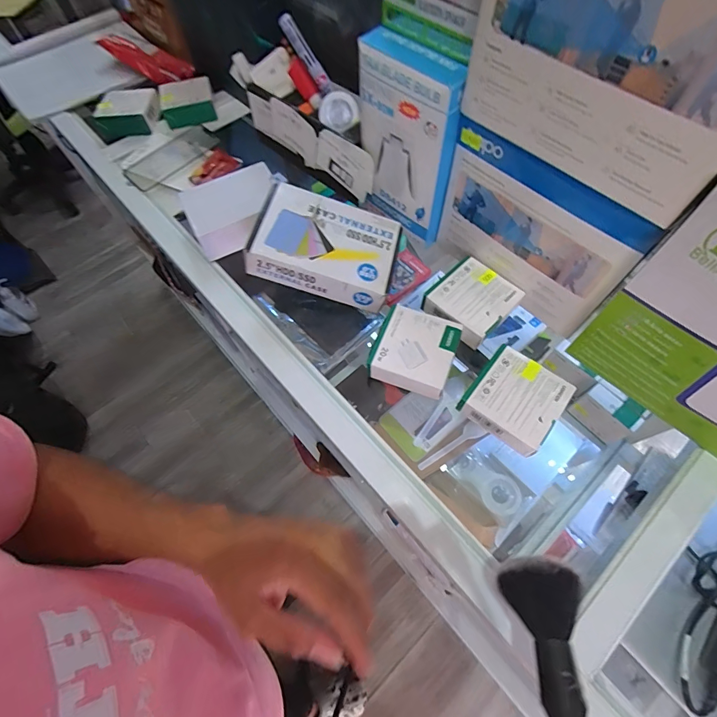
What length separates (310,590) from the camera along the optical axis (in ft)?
0.87

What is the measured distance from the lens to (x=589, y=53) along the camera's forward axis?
0.742 feet

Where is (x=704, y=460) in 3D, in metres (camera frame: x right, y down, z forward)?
(0.305, 0.090, 0.334)

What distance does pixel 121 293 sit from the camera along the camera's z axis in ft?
5.40

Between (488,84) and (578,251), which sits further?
(578,251)

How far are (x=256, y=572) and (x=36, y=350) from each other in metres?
1.69

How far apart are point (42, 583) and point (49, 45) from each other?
822mm

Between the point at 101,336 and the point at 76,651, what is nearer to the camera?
the point at 76,651

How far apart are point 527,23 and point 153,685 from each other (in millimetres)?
480

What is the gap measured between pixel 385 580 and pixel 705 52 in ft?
4.43

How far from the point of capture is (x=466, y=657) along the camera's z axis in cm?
111.8

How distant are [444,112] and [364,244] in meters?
0.14

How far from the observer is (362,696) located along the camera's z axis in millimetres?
1056

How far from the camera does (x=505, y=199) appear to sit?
34.3cm

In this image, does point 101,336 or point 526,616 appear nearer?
point 526,616

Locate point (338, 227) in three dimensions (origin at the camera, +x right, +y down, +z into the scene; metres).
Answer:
(-0.021, -0.142, 0.412)

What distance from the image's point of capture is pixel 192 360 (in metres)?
1.57

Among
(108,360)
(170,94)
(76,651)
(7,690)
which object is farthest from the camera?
(108,360)

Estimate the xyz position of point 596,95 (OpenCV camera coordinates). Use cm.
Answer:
(15.0, -16.6, 23.8)

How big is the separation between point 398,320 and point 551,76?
0.717ft

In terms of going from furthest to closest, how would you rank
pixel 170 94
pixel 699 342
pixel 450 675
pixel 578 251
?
pixel 450 675
pixel 170 94
pixel 578 251
pixel 699 342

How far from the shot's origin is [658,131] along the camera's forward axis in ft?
0.74

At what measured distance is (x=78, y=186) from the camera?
1.80m
